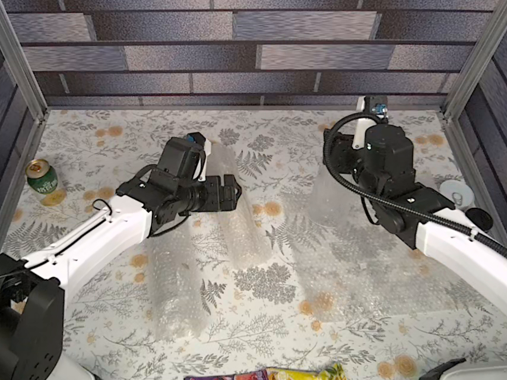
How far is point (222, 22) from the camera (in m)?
1.068
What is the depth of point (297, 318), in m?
0.864
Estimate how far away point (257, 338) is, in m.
0.844
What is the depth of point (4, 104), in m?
1.094
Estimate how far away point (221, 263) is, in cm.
93.7
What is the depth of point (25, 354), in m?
0.436
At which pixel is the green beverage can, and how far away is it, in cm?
(43, 177), 95.4 cm
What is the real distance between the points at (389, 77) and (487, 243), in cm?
76.1
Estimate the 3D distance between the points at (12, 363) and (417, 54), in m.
1.120
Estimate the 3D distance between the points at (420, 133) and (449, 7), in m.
0.332
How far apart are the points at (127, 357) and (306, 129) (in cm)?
71.5
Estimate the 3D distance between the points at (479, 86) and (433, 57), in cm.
15.1
